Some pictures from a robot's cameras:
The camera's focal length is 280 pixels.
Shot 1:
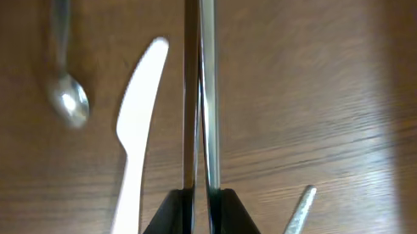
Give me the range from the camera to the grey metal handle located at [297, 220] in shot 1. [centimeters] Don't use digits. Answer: twenty-two centimetres
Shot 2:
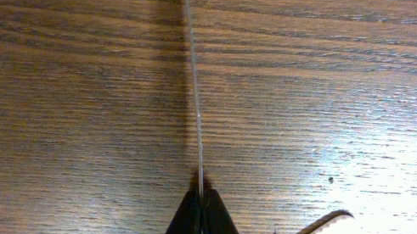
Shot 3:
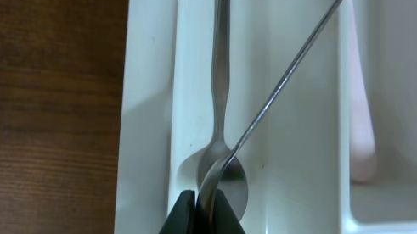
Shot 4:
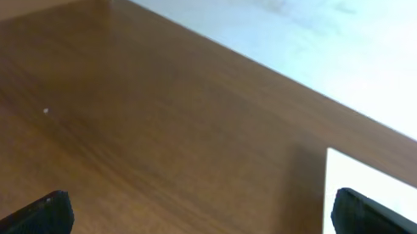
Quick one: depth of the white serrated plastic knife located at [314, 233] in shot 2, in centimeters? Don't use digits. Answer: eleven centimetres
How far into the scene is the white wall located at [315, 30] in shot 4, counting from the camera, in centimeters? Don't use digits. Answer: fifty-three centimetres
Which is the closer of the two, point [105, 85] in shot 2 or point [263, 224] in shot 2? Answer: point [105, 85] in shot 2
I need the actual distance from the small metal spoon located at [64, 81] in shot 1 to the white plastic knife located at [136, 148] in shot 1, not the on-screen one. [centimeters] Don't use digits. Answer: seven centimetres
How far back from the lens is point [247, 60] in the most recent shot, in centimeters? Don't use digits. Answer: sixty-two centimetres
